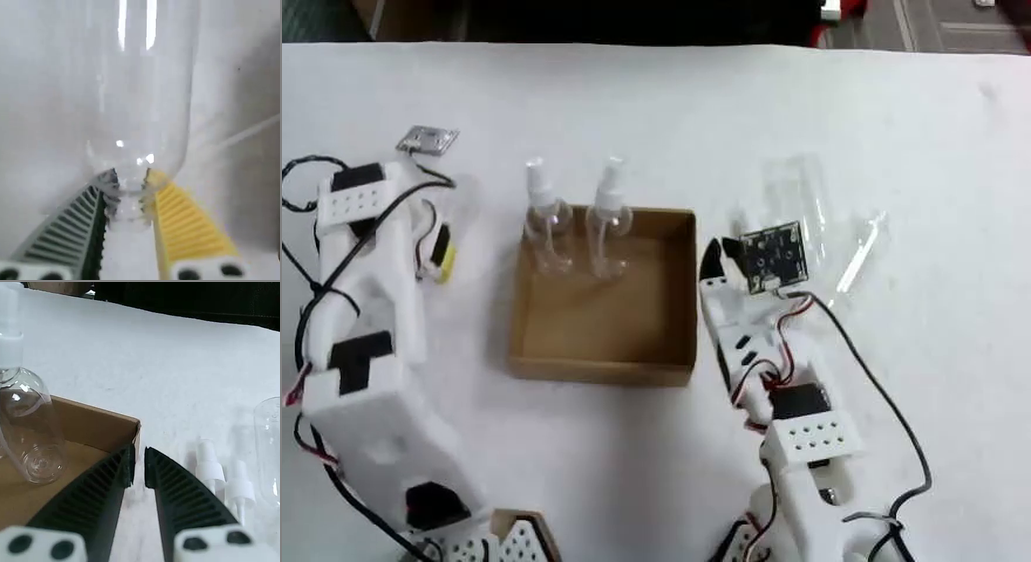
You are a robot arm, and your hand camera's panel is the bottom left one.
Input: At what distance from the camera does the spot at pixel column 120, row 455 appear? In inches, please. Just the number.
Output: 5.1
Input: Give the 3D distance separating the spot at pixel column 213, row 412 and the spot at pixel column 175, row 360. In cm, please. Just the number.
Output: 9.3
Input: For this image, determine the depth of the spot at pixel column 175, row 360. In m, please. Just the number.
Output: 0.333
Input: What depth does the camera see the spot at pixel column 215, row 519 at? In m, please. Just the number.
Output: 0.087
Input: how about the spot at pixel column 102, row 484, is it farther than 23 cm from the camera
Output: No.
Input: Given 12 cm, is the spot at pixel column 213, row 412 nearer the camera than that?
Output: No.
